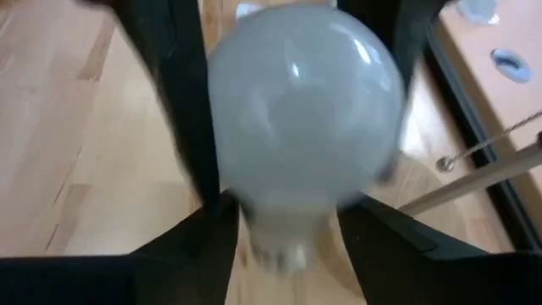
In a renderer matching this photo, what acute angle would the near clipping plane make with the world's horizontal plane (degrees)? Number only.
31
